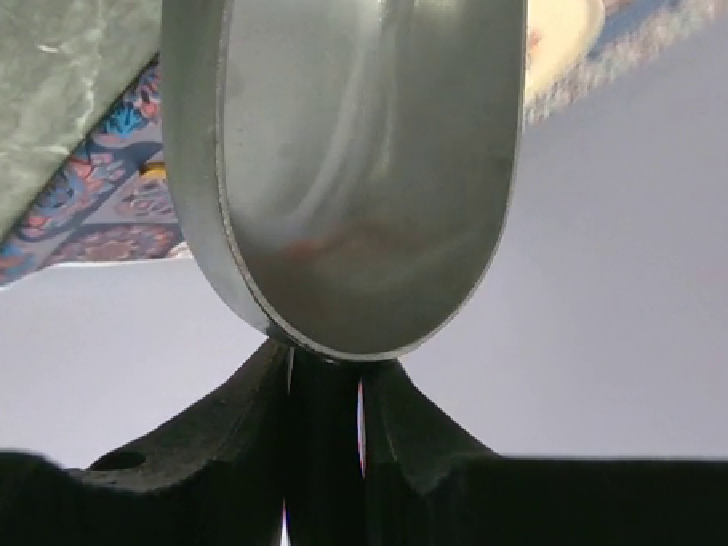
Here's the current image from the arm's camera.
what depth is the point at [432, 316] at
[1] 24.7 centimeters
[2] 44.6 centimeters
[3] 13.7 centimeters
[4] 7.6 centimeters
[3] 13.7 centimeters
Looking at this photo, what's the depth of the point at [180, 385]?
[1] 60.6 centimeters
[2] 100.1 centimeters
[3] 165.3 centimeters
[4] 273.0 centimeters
[1] 60.6 centimeters
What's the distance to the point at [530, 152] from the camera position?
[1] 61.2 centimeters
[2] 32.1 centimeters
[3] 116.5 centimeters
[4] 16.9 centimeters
[1] 61.2 centimeters
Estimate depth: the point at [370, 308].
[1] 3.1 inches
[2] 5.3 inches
[2] 5.3 inches
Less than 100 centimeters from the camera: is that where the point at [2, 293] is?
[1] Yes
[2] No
[1] Yes
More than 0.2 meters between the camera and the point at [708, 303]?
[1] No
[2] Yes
[2] Yes
